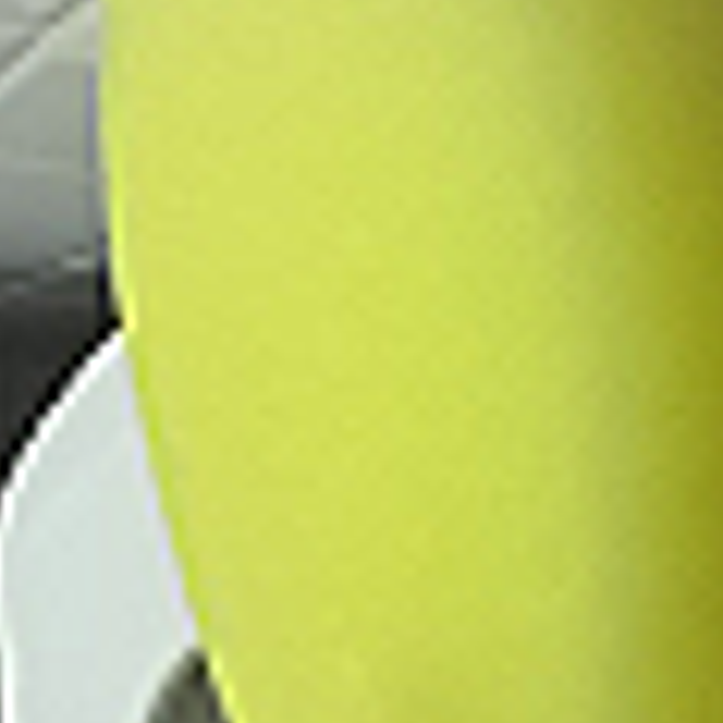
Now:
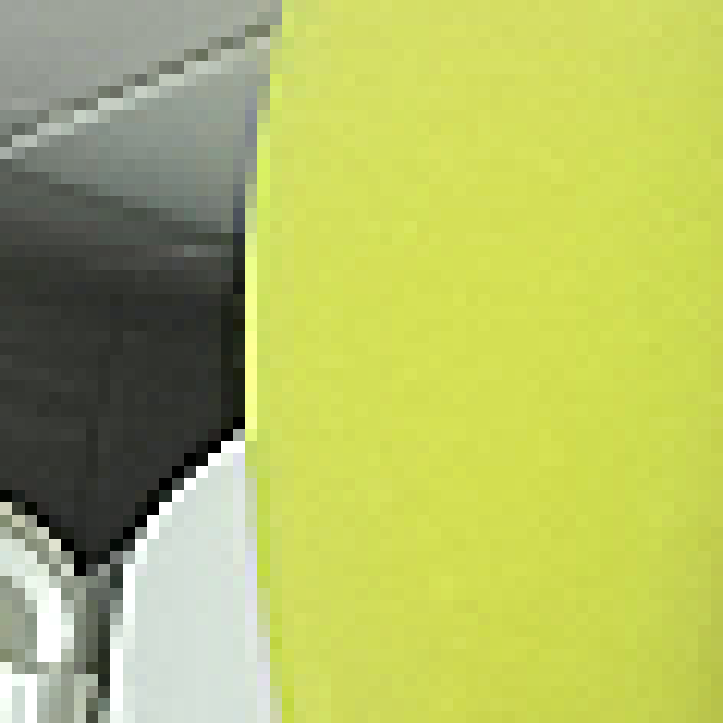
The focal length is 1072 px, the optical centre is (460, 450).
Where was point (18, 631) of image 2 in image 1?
out of view
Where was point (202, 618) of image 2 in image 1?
[43, 582]
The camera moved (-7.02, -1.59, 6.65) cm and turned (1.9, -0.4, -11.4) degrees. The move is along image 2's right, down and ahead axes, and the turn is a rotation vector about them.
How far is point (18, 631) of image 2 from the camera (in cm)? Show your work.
Match in image 1: out of view, so can't triangulate
Depth ≈ 30.1 cm
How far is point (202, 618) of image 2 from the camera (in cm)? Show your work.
Match in image 1: (43, 582)
Lens distortion: small
Without the rotation = (43, 582) rotated by (-1.9, 0.4, 11.4) degrees = (29, 533)
Parallax in x = 29 - 202 = -173 px
Pixels from centre = 29 - 460 = -431 px
Depth = (focal length * move right - pixels from centre * move ahead) / parallax = (1072 * (-7.02) - (-431) * 6.65) / (-173) = (-7525.44 - (-2866.15)) / (-173) = -4659.29 / (-173) = 26.9 cm
